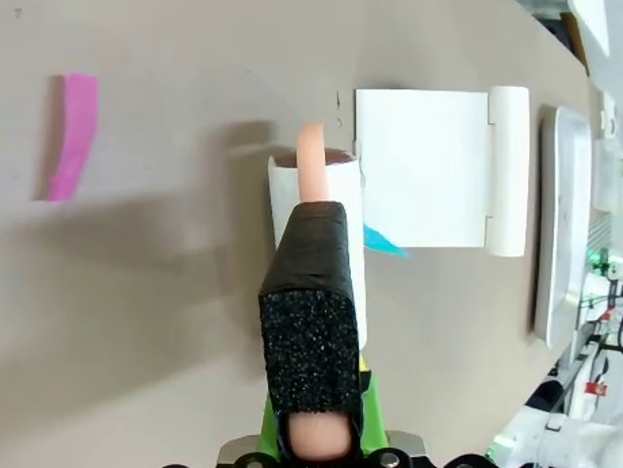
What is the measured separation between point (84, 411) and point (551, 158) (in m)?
0.620

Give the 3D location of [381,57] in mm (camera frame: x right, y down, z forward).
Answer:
(49, -123, 325)

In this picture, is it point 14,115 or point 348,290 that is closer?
point 348,290

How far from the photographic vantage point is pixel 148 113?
0.200 meters

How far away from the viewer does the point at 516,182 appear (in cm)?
28.8

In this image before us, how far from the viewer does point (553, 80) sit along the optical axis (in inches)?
26.39

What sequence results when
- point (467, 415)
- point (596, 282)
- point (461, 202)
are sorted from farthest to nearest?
point (596, 282), point (467, 415), point (461, 202)

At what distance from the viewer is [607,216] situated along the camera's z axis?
2.261m

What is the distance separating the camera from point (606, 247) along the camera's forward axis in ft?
7.847

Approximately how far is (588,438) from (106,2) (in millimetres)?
1039

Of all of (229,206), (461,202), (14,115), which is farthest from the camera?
(461,202)

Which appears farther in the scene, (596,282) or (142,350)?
(596,282)

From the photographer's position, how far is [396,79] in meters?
0.340

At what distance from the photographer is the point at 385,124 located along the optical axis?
11.94 inches

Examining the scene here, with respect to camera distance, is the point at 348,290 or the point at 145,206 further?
the point at 145,206

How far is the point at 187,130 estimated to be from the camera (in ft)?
0.711

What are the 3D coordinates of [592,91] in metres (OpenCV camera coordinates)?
(1.167, -0.606, 1.757)

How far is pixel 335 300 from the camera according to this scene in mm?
96

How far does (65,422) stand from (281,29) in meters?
0.224

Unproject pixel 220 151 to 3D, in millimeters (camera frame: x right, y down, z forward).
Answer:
(-44, -40, 232)

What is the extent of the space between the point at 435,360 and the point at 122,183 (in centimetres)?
33.6

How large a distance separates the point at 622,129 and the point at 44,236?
371.1cm

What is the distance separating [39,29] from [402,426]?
0.396 m
